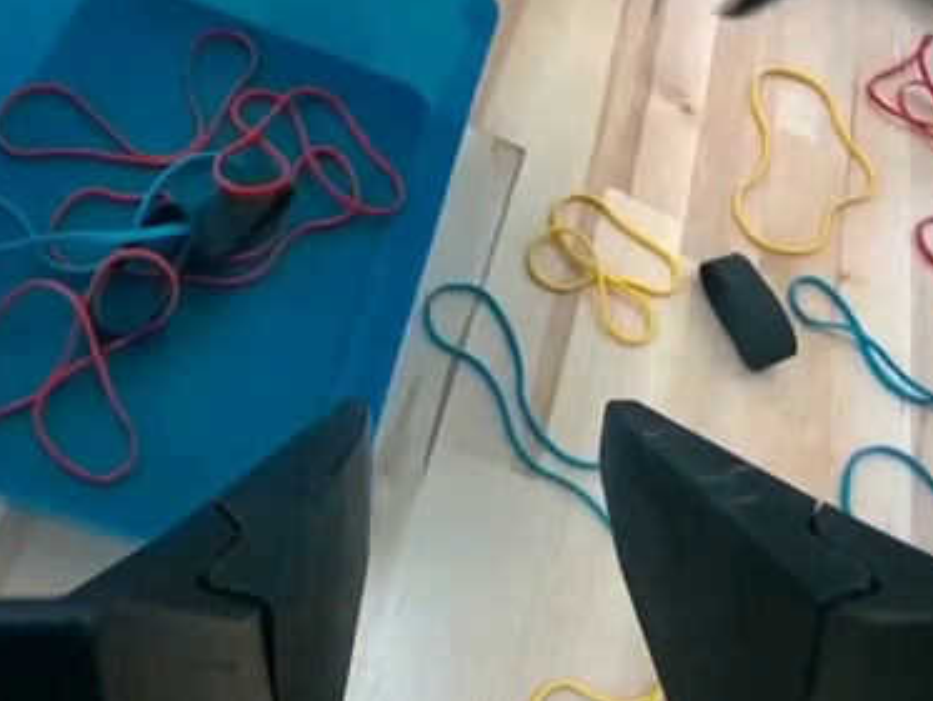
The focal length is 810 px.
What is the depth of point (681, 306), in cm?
38.4
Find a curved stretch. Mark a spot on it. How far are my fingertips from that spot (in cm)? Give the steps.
Where the fingertips would meet: at (492, 435), depth ≈ 11.0 cm
Curved stretch: at (619, 286), depth ≈ 37.9 cm
Ahead = object depth - fingertip depth = 37.9 - 11.0 = 26.9 cm
Right of the fingertips ≈ 8.4 cm
Down from the fingertips ≈ -2.2 cm
Distance = sqrt(ahead^2 + right^2 + down^2) = sqrt(26.9^2 + 8.4^2 + (-2.2)^2) = 28.3 cm
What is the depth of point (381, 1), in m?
0.36
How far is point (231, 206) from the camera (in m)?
0.32
